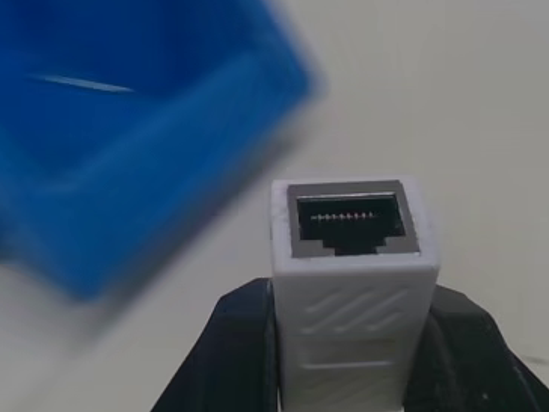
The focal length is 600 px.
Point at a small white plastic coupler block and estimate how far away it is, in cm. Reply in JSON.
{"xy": [350, 301], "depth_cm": 7.8}
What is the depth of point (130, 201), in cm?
15.6
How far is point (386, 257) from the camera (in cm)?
7.5
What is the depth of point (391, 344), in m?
0.083
